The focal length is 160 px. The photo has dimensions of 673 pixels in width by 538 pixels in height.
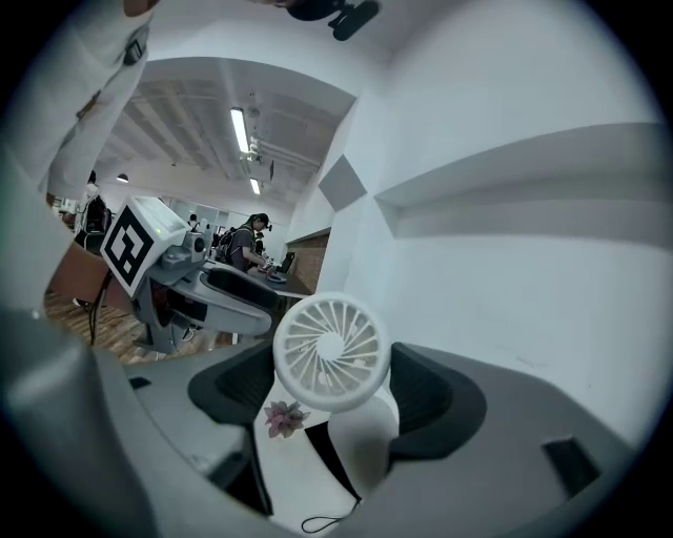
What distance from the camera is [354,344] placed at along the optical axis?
3.28 inches

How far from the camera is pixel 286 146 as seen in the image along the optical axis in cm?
248.3

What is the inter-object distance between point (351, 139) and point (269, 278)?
69.59 inches

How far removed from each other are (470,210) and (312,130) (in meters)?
2.736

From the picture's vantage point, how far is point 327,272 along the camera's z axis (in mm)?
931

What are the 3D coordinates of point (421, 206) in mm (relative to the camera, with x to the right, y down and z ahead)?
(338, -227, 566)

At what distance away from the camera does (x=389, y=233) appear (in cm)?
70.7

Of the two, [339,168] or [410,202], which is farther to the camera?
[339,168]

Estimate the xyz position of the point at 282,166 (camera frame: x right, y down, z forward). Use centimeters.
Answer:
(-125.0, -227.0, 326.7)

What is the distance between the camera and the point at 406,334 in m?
0.526

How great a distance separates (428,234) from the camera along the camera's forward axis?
0.559 meters

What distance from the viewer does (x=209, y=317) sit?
0.403 ft

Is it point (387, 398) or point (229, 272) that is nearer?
point (229, 272)

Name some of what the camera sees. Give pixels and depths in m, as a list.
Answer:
- fan (333, 350): 0.081 m

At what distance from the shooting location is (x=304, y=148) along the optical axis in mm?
2587

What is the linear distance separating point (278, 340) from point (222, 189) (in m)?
5.472

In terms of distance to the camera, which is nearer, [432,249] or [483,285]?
[483,285]

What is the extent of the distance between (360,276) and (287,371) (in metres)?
0.623
